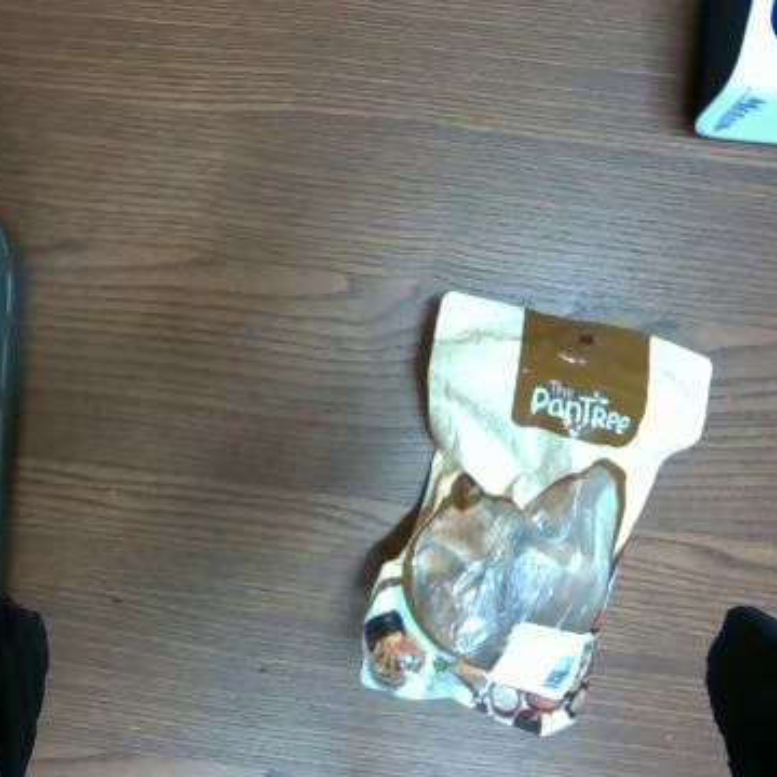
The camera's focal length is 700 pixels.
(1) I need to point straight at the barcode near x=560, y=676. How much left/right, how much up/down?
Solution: Just 10.2 cm right and 22.9 cm down.
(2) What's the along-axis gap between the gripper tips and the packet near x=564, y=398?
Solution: Looks like 24.4 cm.
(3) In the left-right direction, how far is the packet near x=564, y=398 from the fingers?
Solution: It comes to 9.8 cm right.
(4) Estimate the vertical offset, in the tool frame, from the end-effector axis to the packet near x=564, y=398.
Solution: Go 8.7 cm down.
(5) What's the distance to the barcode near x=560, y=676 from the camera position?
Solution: Maybe 37.3 cm.
